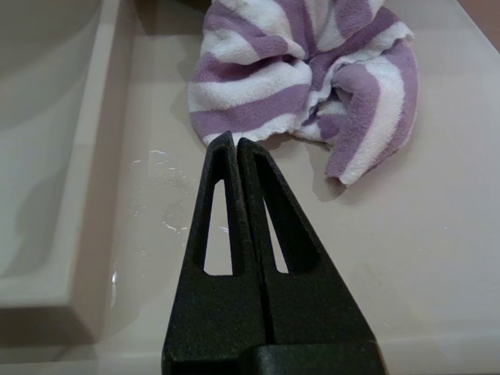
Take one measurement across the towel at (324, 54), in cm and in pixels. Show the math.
Actual span ≈ 16.5 cm
Edges: (204, 28), (417, 75)
Span in the image = √((417 − 204)² + (75 − 28)²) = 218 px
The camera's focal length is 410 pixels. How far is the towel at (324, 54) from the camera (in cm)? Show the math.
Distance from the camera = focal length × actual span / span in the image = 410 × 16.5 / 218 = 31.0 cm
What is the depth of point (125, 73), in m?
0.347
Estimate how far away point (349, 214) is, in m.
0.279
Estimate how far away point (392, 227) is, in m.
0.270
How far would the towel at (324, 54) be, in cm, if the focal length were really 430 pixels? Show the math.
Distance from the camera = focal length × actual span / span in the image = 430 × 16.5 / 218 = 32.5 cm
